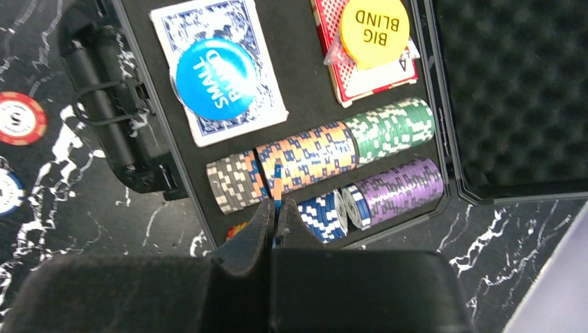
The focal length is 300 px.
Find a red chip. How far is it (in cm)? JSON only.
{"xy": [23, 117], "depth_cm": 22.8}
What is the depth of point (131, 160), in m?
0.231
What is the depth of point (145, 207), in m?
0.261
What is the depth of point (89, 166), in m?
0.246
